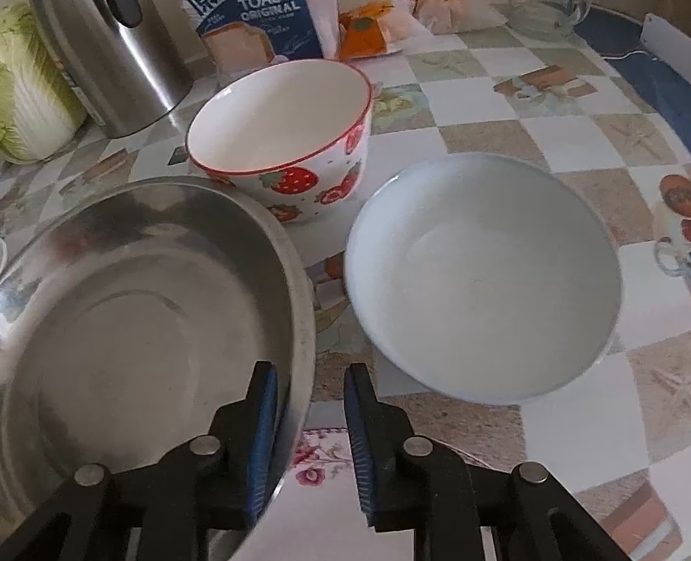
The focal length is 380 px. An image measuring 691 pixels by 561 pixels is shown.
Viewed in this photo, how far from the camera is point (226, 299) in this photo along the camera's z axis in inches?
6.96

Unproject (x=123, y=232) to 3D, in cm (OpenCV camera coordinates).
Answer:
(-13.5, -2.9, 20.4)

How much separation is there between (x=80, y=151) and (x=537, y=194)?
46.7 centimetres

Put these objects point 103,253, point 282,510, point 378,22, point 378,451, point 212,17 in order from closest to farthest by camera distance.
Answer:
point 378,451
point 282,510
point 103,253
point 212,17
point 378,22

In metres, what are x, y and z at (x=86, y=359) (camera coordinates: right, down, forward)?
(-0.140, 0.045, 0.172)

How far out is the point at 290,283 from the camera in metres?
0.140

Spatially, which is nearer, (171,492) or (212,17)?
(171,492)

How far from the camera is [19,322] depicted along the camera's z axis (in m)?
0.179

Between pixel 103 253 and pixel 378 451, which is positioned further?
pixel 103 253

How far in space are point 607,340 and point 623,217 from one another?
0.132m

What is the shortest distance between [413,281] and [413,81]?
0.211m

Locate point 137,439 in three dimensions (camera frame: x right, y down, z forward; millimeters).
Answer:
(-94, 74, 147)

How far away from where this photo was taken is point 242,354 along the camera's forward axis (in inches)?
6.34

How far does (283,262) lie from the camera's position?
0.478 ft

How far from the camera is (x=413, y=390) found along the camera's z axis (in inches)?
6.76

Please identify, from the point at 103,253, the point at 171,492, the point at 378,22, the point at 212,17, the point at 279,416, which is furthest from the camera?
the point at 378,22

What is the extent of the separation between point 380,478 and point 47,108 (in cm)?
48.2

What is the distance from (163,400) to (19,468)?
0.349ft

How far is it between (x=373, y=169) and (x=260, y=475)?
21.0cm

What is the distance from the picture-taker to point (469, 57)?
1.000 ft

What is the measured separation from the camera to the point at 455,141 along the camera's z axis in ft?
0.811

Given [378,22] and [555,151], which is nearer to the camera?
[555,151]

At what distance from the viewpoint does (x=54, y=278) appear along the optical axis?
0.196 m
